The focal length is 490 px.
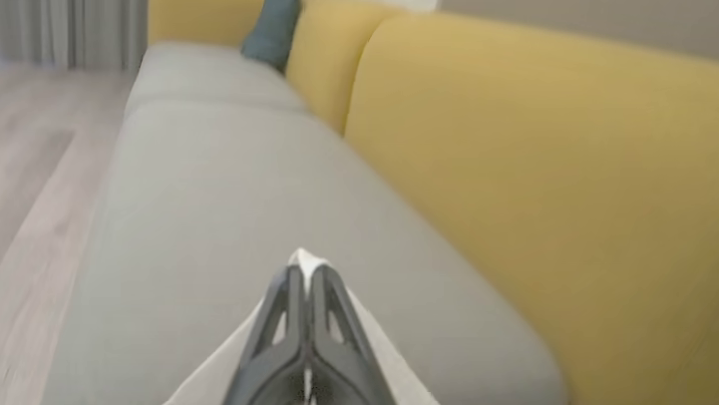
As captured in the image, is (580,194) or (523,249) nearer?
(580,194)

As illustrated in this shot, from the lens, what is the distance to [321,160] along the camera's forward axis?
1.047m

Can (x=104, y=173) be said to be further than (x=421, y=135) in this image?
Yes

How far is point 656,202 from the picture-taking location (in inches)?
21.85

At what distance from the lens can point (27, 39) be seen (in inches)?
115.31

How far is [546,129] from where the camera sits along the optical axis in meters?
0.721

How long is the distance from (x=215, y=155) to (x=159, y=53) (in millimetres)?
1360

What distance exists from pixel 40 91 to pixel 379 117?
83.24 inches

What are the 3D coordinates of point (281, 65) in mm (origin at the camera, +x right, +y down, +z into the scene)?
(-350, -609, 2191)

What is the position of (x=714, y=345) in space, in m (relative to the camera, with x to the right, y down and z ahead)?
(0.359, 0.146, 0.515)

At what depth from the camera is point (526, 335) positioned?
61.2 centimetres

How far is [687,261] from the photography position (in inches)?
20.42

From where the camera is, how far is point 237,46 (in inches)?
96.76

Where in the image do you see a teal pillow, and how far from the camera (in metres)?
(272, 28), 2.175 metres

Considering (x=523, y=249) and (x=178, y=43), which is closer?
(x=523, y=249)

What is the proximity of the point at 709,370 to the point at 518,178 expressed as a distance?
13.41 inches

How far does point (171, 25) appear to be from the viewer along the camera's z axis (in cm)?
239.4

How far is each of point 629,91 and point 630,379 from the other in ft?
1.124
